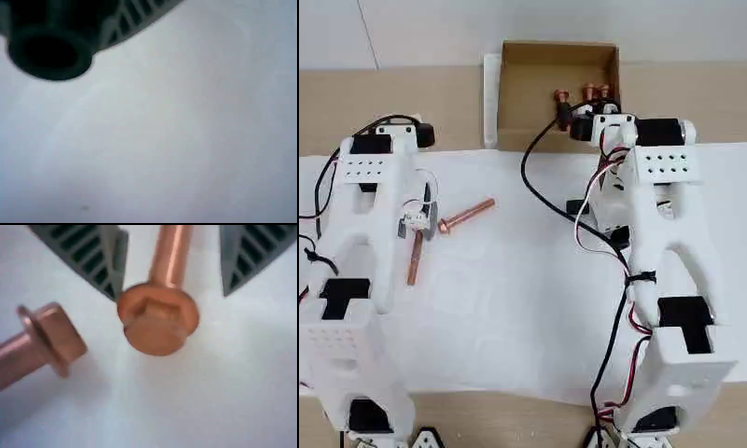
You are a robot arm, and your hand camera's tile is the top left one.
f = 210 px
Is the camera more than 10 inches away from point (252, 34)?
no
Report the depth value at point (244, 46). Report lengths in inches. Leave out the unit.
6.5
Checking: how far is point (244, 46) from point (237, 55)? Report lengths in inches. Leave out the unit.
0.3
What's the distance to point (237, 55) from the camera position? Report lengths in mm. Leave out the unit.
168
